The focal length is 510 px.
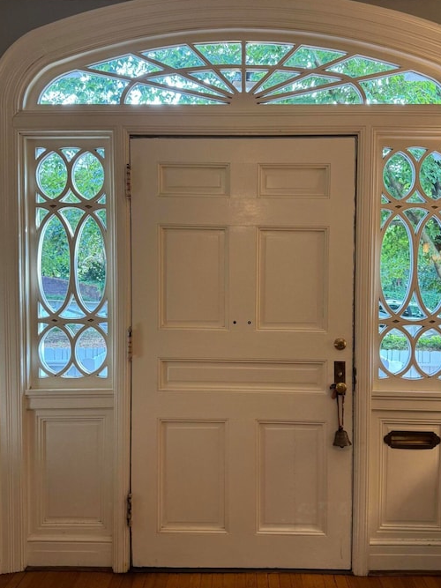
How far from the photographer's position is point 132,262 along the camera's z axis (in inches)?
97.3

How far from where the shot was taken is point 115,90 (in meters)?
2.50

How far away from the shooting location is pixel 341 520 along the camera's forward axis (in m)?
2.44

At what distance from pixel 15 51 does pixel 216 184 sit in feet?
3.69

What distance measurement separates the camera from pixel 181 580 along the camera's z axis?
2410mm

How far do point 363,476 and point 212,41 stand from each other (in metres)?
2.21

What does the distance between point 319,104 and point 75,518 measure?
7.68 ft

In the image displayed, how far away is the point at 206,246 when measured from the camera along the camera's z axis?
246cm

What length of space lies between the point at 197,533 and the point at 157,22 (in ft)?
8.05

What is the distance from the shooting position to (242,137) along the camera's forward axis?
2.43m

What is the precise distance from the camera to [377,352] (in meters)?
2.45

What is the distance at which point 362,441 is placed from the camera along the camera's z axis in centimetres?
242

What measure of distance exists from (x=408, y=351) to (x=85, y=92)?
2.02 metres

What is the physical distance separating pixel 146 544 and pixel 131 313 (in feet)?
3.73

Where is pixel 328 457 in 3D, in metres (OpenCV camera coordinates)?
(0.52, 0.80, 2.44)

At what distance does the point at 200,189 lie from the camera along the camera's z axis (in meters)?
2.46

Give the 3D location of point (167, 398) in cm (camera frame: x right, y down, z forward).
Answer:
(-26, 51, 249)

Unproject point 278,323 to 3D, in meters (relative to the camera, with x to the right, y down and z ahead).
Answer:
(0.28, 0.14, 2.45)
